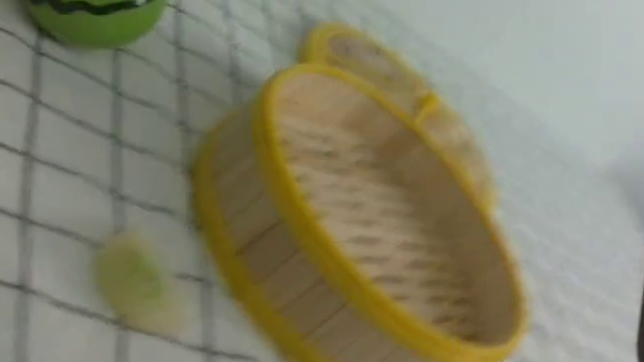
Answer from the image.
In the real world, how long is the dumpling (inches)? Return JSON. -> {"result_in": 2.1}
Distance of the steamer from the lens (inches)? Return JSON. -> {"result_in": 18.5}
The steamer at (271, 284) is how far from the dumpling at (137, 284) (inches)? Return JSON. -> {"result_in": 2.8}
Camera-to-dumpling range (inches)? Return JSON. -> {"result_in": 16.7}
